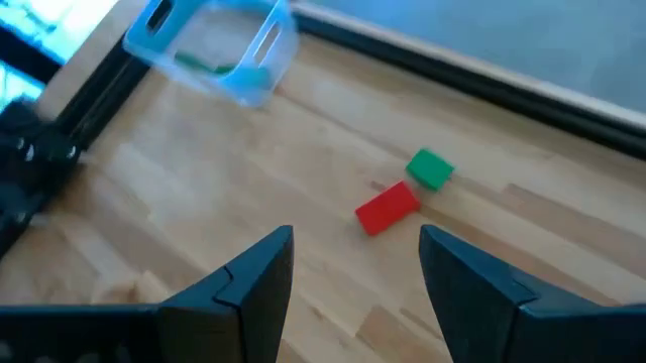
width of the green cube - 3.9 cm.
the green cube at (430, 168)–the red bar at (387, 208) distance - 5.8 cm.
